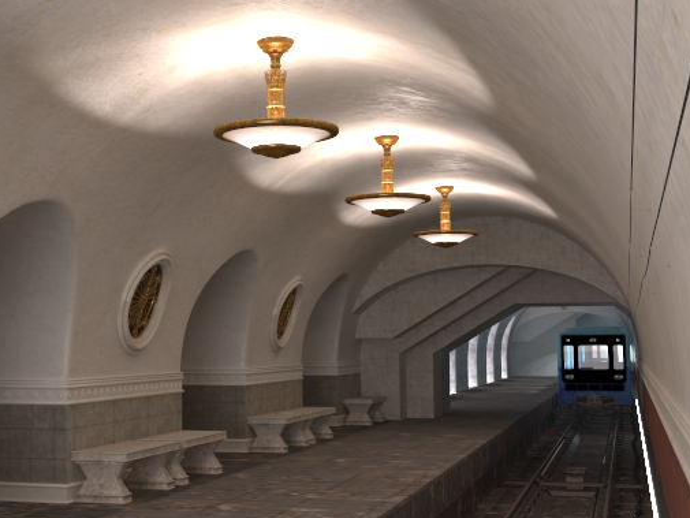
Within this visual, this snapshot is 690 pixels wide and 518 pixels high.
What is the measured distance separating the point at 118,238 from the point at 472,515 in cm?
869

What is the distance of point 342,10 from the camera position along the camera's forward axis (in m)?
8.60

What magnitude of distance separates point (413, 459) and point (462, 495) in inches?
66.8

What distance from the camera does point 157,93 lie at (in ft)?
33.9

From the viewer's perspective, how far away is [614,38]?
3319 mm

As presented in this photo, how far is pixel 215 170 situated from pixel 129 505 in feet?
12.2

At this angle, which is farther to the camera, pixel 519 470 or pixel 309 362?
pixel 519 470

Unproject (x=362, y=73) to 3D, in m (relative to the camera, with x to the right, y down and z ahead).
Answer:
(0.15, -1.67, 10.92)

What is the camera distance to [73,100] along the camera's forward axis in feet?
31.1

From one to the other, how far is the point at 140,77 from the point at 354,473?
6.76m

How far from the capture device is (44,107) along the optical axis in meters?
9.27

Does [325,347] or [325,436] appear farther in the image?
[325,347]

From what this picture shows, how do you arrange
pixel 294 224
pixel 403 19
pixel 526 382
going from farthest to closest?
pixel 526 382, pixel 294 224, pixel 403 19

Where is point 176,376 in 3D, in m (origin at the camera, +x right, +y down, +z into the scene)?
(-2.09, 1.46, 14.99)

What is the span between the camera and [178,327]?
14.9 m

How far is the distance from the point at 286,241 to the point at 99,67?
28.0 ft

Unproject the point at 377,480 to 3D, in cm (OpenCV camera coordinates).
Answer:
(37, 255, 1414)

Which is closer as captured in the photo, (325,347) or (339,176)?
(339,176)

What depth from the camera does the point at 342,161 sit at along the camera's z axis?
15.5 metres

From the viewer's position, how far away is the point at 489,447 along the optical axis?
20.4 metres

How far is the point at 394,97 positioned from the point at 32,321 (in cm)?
426

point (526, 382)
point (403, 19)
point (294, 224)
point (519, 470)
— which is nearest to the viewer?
point (403, 19)

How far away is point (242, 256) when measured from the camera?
55.4 feet
